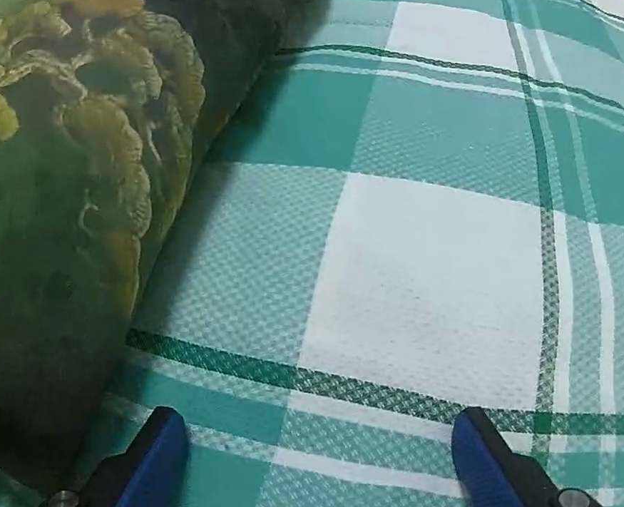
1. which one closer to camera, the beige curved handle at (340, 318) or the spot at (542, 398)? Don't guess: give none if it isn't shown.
none
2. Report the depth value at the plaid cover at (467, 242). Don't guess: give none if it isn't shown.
Depth: 14.5 cm.
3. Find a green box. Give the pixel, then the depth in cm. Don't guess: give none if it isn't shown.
none
